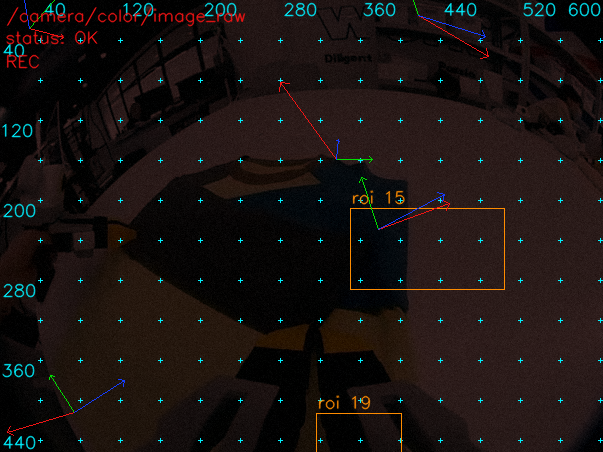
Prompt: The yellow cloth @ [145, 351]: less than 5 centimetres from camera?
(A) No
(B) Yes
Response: (A) No

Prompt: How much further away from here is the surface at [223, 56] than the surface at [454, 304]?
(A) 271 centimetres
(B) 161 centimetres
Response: (B) 161 centimetres

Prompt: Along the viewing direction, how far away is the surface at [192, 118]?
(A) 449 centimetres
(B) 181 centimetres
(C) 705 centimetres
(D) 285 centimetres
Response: (B) 181 centimetres

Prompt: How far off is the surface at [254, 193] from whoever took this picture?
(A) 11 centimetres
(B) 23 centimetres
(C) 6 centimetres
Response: (B) 23 centimetres

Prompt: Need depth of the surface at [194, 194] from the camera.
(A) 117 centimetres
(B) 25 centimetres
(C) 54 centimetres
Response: (B) 25 centimetres

